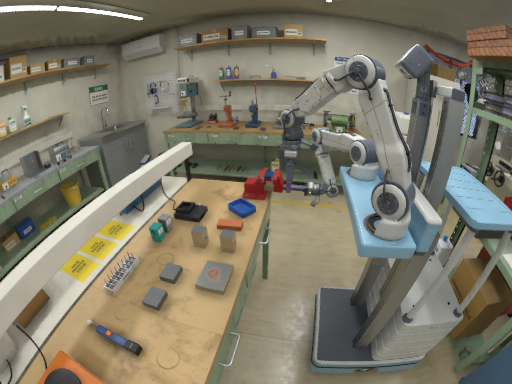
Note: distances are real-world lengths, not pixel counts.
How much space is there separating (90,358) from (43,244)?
37.6 cm

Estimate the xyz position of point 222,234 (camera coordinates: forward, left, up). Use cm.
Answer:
(83.1, 12.5, -15.9)

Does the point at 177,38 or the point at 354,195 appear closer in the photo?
the point at 354,195

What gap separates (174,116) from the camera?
133.53 inches

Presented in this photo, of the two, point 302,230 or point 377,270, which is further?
point 302,230

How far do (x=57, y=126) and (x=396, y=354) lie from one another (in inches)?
163.80

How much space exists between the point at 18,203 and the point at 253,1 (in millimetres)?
3301

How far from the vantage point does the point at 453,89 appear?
1.331ft

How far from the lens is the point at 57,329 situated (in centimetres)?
45.3

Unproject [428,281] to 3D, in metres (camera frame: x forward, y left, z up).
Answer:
(0.854, -0.872, -0.453)

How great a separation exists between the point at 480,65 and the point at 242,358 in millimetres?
2505

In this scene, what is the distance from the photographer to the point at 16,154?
1.63m

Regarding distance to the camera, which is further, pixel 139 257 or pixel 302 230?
pixel 302 230

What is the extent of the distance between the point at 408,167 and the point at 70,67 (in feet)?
11.70

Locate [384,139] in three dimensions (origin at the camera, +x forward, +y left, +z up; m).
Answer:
(0.477, -0.309, 0.126)

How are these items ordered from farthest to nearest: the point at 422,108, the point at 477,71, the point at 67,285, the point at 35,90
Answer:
the point at 35,90 > the point at 477,71 > the point at 67,285 > the point at 422,108

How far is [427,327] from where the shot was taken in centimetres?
66.4

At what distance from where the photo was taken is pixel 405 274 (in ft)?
2.13

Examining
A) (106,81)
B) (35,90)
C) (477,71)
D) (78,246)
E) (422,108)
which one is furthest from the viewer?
(106,81)

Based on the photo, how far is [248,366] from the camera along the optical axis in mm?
1082

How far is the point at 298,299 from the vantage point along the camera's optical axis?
153.3 cm

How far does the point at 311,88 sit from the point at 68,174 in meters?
2.77

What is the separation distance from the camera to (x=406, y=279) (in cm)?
66.1
